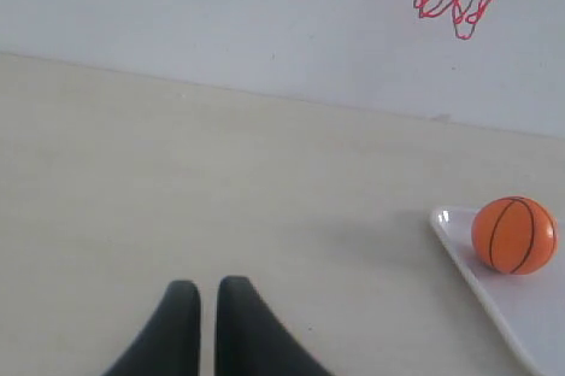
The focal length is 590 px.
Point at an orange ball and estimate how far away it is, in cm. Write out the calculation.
Position in the image: (513, 235)
Edges: (514, 197), (514, 274)
Apparent size = 274 - 197 = 77 px
Actual size ~ 6.0 cm
Distance from the camera = focal length * actual size / apparent size = 590 * 6.0 / 77 = 46.0 cm
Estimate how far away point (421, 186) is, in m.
0.586
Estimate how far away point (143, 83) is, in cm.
68.1
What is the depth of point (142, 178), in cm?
50.4
